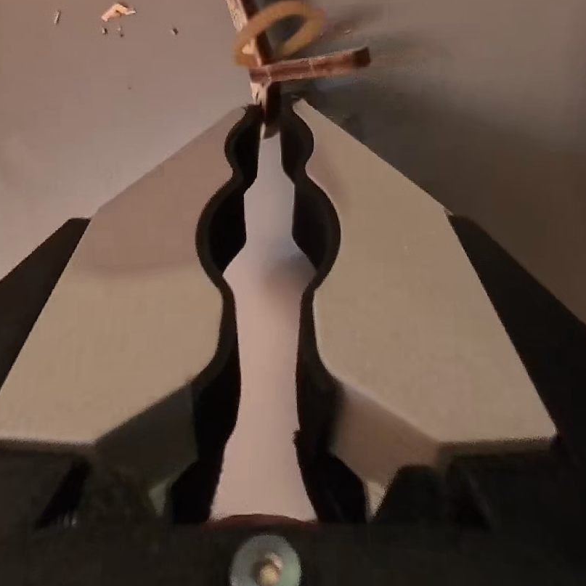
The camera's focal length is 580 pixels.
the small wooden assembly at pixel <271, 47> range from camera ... 13.6 centimetres.
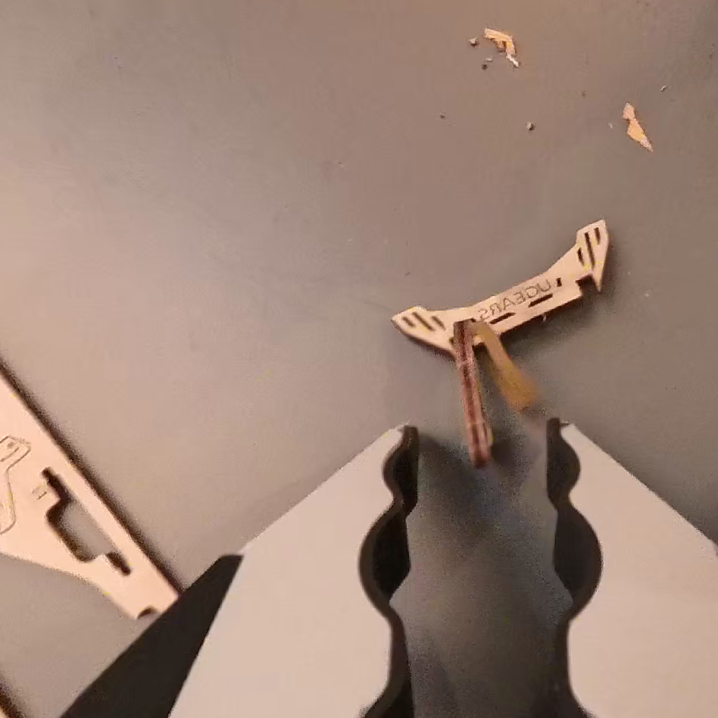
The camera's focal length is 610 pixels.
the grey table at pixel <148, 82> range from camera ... 18.6 centimetres.
